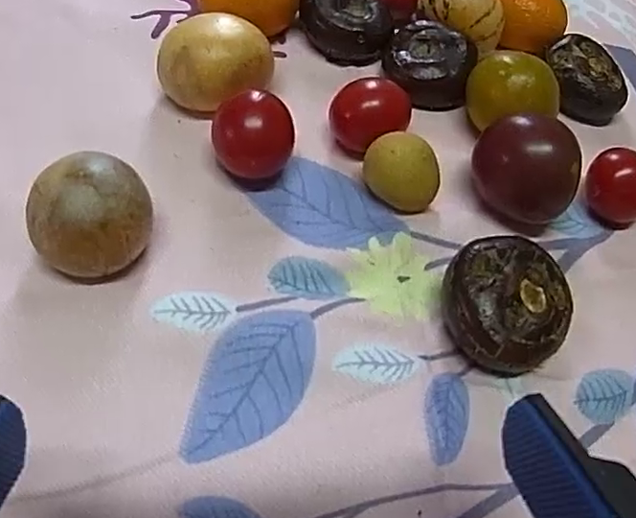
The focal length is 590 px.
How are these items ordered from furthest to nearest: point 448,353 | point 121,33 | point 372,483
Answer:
point 121,33 > point 448,353 > point 372,483

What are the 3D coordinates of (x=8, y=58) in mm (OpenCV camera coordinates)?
(-142, -93, 234)

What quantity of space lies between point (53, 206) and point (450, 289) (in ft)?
0.390

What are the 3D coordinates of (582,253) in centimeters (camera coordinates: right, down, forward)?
(10.0, -0.1, 20.6)

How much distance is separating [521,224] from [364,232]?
0.061 m

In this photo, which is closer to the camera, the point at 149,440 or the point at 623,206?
the point at 149,440

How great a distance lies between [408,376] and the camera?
0.548 ft

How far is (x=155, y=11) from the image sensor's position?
26.4 cm

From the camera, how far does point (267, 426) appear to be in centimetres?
15.5

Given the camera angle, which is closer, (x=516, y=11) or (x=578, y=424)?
(x=578, y=424)

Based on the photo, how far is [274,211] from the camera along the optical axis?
0.202 m

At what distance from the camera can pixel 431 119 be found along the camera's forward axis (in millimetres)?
237

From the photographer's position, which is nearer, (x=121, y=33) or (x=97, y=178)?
(x=97, y=178)

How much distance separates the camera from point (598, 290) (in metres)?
0.196

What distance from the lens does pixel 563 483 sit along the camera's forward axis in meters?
0.089

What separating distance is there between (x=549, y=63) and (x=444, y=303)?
0.466 feet

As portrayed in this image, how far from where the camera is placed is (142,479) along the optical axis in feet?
0.467

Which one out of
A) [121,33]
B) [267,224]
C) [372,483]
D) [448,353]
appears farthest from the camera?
[121,33]

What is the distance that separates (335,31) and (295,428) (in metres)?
0.168

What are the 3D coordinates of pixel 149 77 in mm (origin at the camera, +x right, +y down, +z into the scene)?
(-71, -77, 235)

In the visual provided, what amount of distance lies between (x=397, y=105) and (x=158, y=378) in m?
0.127

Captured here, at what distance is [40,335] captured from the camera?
6.37 inches

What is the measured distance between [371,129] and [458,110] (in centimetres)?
5.6
